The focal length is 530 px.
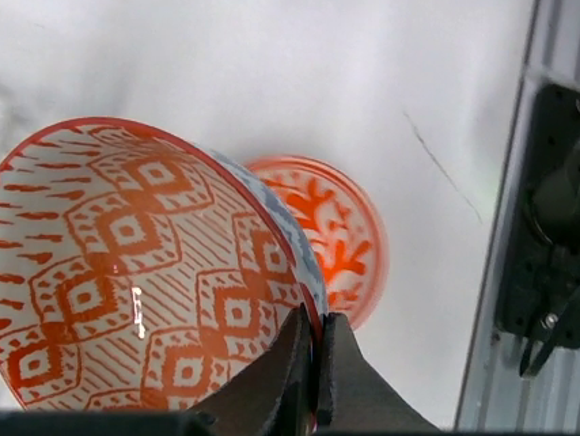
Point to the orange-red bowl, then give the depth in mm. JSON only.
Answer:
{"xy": [131, 272], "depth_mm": 199}

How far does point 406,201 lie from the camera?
38.0cm

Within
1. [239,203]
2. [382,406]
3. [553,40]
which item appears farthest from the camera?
[553,40]

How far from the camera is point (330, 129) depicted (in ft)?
1.267

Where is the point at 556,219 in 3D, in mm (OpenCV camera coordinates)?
(183, 0, 349)

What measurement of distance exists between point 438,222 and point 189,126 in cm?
18.7

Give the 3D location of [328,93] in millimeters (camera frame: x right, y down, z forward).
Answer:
(28, -90, 392)

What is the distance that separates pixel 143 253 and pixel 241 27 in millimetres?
250

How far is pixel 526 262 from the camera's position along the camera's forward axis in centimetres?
36.9

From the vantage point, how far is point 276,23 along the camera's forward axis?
400 mm

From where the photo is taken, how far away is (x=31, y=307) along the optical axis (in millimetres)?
185

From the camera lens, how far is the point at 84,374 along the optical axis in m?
0.195

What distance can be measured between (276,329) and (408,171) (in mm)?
232

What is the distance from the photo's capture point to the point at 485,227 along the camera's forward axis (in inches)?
15.04

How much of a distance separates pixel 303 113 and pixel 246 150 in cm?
4.9

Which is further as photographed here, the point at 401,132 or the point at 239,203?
the point at 401,132

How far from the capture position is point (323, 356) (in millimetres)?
106

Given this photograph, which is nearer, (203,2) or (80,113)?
(80,113)
